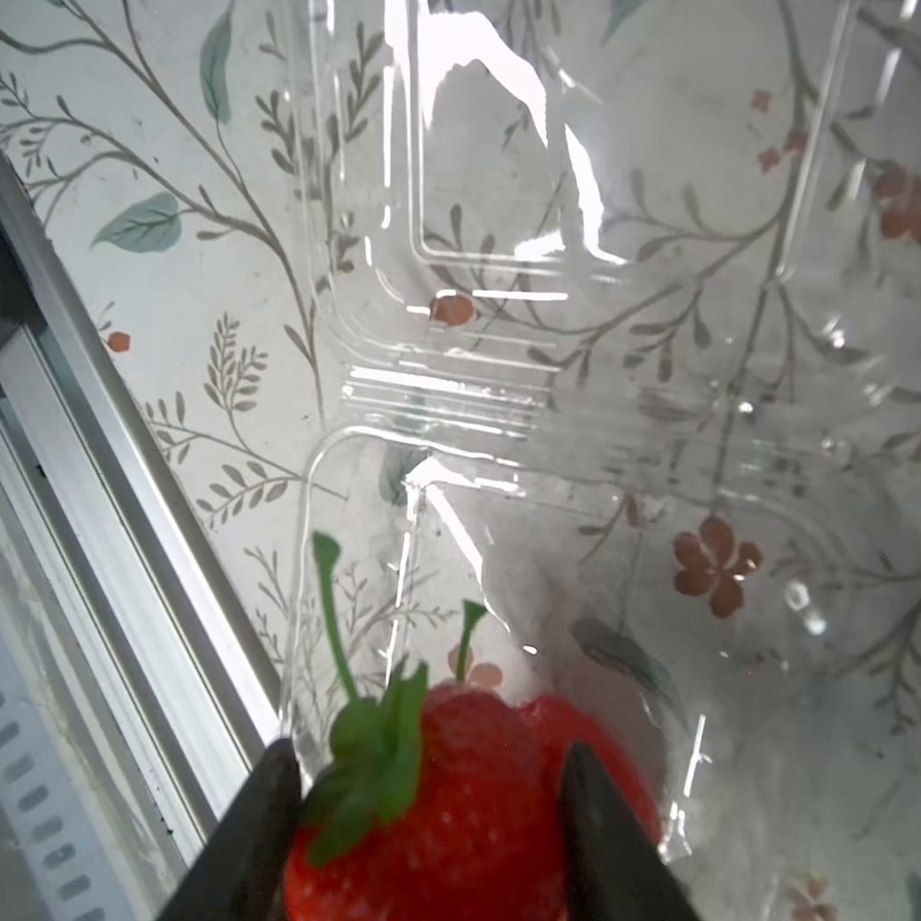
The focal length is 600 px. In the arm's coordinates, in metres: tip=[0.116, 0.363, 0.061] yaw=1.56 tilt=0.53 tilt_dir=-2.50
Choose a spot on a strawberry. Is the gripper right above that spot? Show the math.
Strawberry: pixel (440, 846)
Going straight down, the gripper lands at: (441, 778)
Error right in the picture ≈ 0.006 m
Error up in the picture ≈ 0.003 m
Picture right, in the arm's axes = (cos(yaw), sin(yaw)) = (cos(1.56), sin(1.56)) = (0.011, 1.000)
Picture up, in the arm's axes = (-sin(yaw), cos(yaw)) = (-1.000, 0.011)
Move = error right × picture right + error up × picture up = 0.006 × (0.011, 1.000) + 0.003 × (-1.000, 0.011) = (-0.003, 0.006) m
New position = tip + move = (0.116, 0.363) + (-0.003, 0.006) = (0.113, 0.369) m
Length of the move = √((-0.003)² + 0.006²) = 0.007 m
Lined up (within 0.02 m)? 0.007 < 0.02, so yes
